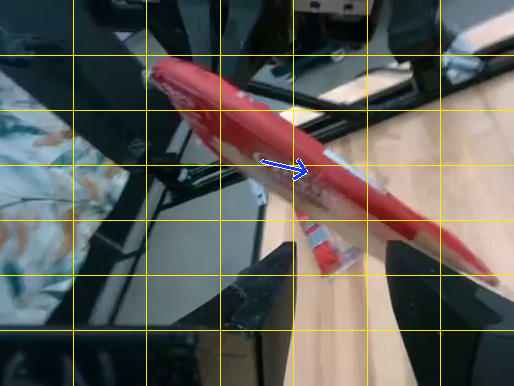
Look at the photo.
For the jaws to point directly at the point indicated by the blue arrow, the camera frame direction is up.
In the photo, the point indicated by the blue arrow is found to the left of the gripper.
